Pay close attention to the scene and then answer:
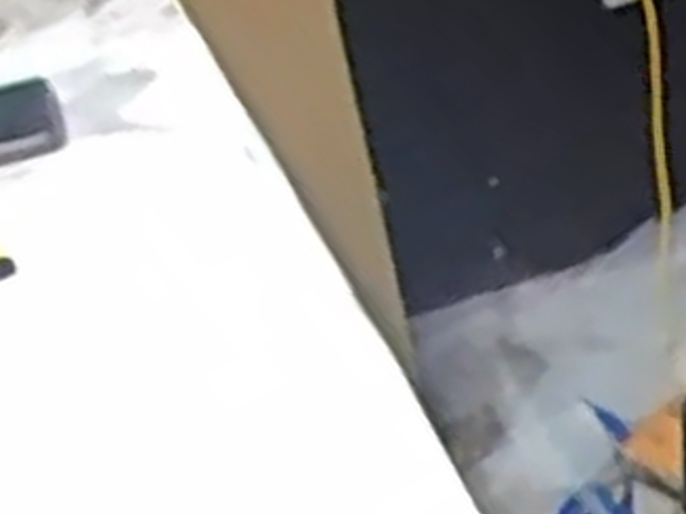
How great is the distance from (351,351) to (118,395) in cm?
11.7

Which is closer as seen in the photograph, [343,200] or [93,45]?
[93,45]

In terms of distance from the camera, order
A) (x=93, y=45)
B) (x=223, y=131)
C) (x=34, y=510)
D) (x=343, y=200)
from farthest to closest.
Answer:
(x=343, y=200) > (x=93, y=45) > (x=223, y=131) > (x=34, y=510)

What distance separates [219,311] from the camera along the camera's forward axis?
854 mm

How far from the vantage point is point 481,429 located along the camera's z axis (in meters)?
1.859

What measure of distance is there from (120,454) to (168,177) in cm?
18.1

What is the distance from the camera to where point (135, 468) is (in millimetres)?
813

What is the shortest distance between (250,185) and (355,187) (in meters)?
0.985

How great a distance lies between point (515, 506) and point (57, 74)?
923 millimetres

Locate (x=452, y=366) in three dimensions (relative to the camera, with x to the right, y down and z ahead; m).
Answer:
(0.125, 0.125, 1.903)

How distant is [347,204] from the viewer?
187.3cm

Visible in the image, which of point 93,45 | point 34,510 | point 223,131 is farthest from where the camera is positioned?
point 93,45

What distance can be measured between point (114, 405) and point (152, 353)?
0.031m

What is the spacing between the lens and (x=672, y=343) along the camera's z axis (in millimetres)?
1950

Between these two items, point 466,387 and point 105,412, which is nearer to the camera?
point 105,412

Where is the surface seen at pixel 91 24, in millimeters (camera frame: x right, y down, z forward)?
(-160, -149, 1087)

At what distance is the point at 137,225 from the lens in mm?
903

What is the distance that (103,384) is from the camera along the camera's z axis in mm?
841

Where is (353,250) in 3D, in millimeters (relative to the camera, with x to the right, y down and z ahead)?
(12, -7, 1915)

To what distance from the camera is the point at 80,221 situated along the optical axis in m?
0.916

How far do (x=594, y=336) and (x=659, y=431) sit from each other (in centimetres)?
82.9

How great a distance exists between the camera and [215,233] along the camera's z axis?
0.889 m
